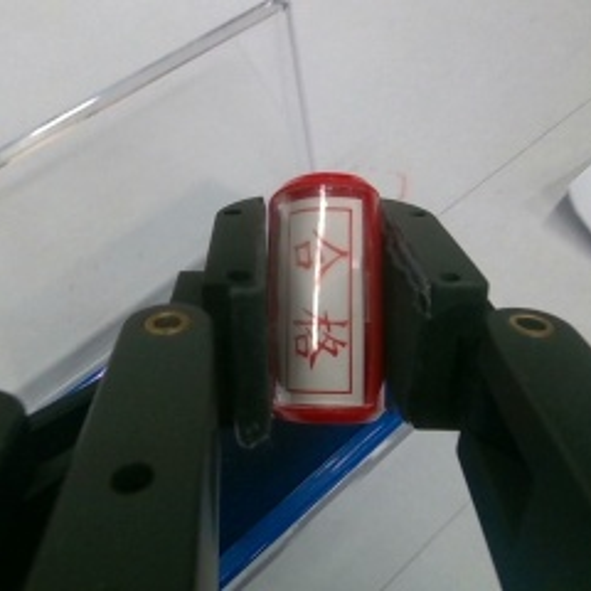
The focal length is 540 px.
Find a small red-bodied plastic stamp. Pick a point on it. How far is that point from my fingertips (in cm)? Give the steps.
Where the fingertips would meet: at (307, 272), depth: about 10.8 cm
Small red-bodied plastic stamp: at (323, 208), depth: about 10.2 cm
Ahead = object depth - fingertip depth = 10.2 - 10.8 = -0.6 cm
Right of the fingertips: about 0.3 cm
Down from the fingertips: about -1.2 cm
Total distance = sqrt(ahead^2 + right^2 + down^2) = sqrt((-0.6)^2 + 0.3^2 + (-1.2)^2) = 1.4 cm
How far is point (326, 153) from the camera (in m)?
0.245
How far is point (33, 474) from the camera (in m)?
0.067
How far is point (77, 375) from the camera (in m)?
0.202
